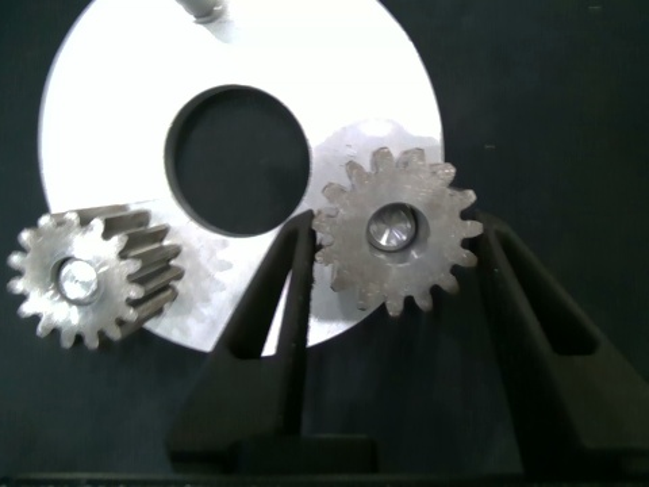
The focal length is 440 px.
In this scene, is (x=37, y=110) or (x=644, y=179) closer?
(x=644, y=179)

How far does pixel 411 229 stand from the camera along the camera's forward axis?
0.362ft

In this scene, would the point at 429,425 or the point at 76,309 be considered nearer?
the point at 76,309

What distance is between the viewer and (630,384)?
6.8 cm

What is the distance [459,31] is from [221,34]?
77 millimetres

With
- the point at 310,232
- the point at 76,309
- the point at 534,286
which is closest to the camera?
the point at 534,286

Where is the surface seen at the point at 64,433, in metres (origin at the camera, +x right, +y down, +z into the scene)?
(-0.106, 0.077, 0.184)

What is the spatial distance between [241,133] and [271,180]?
0.75 inches

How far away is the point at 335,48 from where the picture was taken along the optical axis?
0.139m

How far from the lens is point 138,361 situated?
0.175 metres

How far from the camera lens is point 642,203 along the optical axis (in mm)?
141

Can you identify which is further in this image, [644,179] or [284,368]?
[644,179]

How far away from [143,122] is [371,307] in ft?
0.326

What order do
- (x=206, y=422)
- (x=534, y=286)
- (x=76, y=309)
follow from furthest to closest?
(x=76, y=309)
(x=534, y=286)
(x=206, y=422)

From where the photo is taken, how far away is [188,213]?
15.5 centimetres

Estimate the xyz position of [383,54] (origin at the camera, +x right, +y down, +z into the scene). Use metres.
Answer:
(0.019, -0.060, 0.138)

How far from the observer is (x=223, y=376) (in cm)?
7.5

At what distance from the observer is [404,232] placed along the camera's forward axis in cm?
11.1

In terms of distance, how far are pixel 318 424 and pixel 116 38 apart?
0.499 feet

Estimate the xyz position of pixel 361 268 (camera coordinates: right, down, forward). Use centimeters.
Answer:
(0.9, 0.6, 10.7)

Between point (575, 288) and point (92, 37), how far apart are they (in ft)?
0.599

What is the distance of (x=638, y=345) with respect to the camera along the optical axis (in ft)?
0.490

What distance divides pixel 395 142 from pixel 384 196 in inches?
1.68
